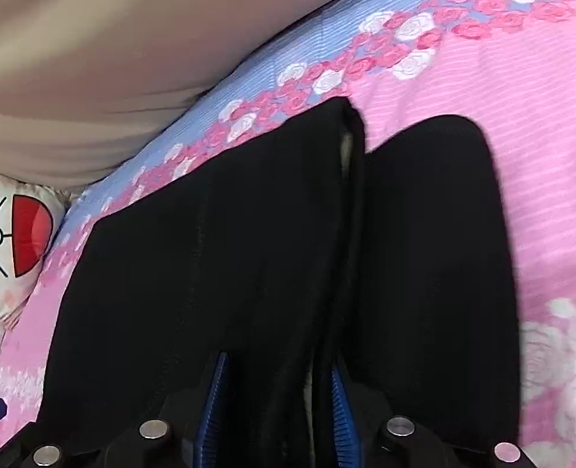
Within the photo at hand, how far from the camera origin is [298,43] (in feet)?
1.150

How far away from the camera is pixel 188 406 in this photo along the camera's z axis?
83mm

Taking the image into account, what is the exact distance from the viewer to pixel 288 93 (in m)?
0.317

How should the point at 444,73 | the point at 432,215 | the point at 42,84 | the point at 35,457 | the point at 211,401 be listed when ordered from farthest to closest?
the point at 42,84
the point at 444,73
the point at 432,215
the point at 211,401
the point at 35,457

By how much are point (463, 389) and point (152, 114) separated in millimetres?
510

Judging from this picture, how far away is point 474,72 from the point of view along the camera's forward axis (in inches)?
7.10

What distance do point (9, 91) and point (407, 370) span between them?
1.734 feet

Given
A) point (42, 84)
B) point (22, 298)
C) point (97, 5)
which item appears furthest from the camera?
point (22, 298)

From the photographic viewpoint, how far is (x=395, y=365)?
4.40 inches

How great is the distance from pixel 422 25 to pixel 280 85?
5.91 inches

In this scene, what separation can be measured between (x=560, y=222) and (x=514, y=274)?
0.030m

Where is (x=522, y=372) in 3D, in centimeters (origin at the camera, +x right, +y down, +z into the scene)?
(7.5, 4.2, 9.2)

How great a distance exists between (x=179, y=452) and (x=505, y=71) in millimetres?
228

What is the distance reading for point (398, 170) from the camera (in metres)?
0.156

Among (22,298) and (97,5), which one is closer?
(97,5)

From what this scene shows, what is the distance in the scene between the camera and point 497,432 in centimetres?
8.4

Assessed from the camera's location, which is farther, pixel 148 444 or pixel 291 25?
pixel 291 25

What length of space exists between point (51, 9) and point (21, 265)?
61.3cm

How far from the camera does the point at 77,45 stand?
30.6 centimetres

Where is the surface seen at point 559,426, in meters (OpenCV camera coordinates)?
(0.083, 0.054, 0.074)

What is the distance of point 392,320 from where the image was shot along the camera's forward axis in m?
0.121

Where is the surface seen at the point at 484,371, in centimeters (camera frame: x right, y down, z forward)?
(6.2, 4.1, 9.6)

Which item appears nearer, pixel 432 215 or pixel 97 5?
pixel 432 215
